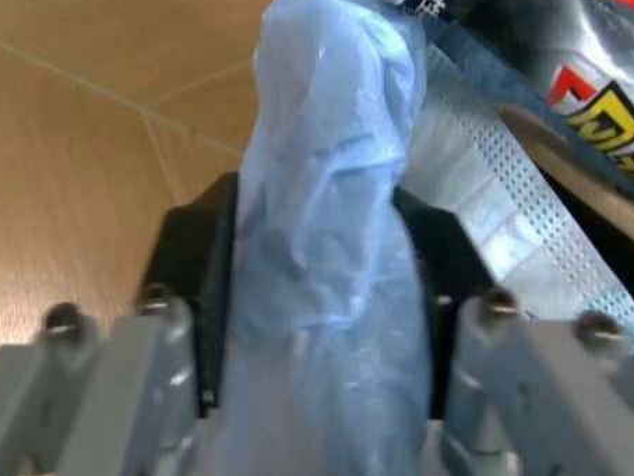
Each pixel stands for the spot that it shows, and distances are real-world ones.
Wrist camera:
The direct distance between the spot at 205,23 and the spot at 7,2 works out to 6.1 inches.
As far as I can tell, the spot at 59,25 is 12.9 inches from the camera.
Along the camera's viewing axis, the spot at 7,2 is 12.5 inches out.
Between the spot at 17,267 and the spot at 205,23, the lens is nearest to the spot at 17,267.
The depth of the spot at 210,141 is 13.6 inches.
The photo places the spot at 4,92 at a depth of 11.7 inches.
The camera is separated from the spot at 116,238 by 11.8 inches.
